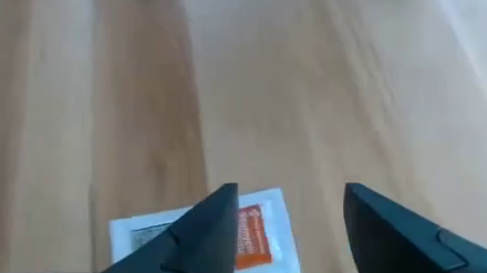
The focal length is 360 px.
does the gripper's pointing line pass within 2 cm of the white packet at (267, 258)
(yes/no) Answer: no
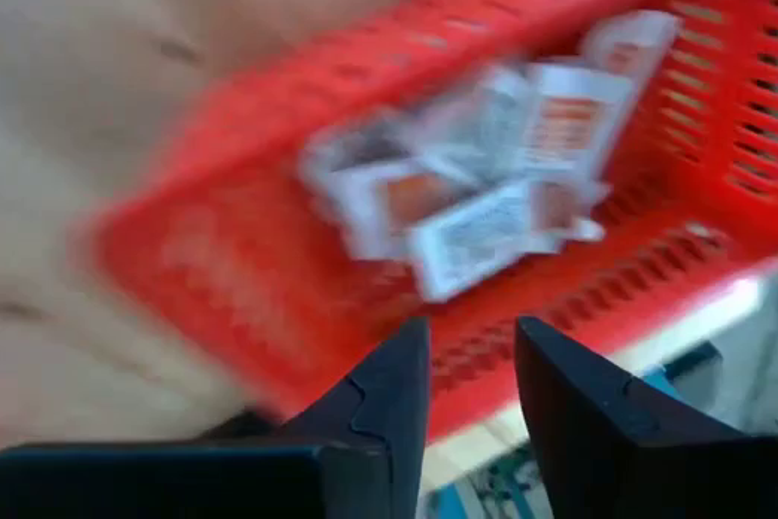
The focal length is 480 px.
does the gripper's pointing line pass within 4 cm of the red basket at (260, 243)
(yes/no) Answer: no
